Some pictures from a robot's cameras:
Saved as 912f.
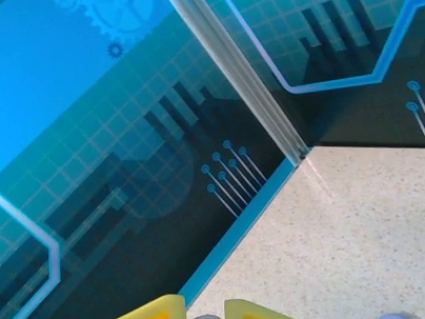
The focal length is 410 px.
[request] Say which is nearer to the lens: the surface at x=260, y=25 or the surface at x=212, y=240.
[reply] That would be the surface at x=260, y=25.
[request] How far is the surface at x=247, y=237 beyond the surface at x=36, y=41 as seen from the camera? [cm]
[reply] Close to 13.6 centimetres.
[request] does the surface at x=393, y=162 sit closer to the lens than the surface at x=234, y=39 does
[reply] Yep.
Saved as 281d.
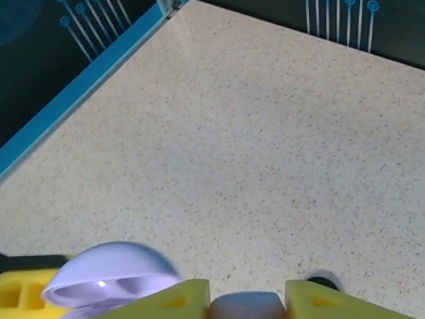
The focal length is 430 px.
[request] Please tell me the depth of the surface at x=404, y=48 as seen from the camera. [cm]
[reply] The depth is 60.8 centimetres.
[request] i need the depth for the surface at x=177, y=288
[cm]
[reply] Its depth is about 8.6 centimetres.
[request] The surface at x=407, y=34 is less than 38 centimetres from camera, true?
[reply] Nope.
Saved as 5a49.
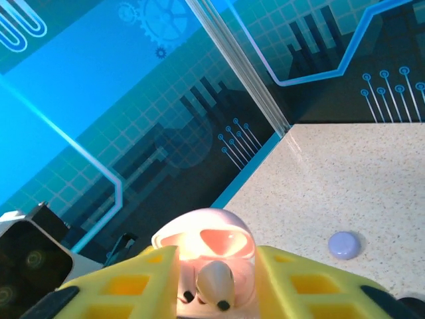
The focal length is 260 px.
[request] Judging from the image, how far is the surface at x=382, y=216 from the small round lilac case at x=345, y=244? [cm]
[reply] Roughly 8.8 centimetres in a straight line.
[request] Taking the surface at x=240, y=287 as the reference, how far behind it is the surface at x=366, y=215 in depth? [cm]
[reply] Depth difference is 36.2 centimetres.
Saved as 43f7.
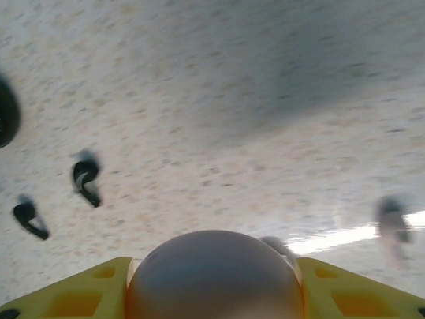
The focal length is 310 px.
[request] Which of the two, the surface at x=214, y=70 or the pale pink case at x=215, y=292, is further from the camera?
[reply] The surface at x=214, y=70 is farther.
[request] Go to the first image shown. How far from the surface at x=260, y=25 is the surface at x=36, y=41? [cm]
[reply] Close to 39.6 centimetres.
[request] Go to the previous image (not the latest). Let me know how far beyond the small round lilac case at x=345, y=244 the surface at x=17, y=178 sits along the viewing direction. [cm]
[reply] Just about 16.2 centimetres.
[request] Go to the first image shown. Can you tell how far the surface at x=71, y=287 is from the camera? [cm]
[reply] Estimated at 73.0 centimetres.
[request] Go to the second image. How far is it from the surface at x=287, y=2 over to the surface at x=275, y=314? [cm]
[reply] That's roughly 67.6 centimetres.
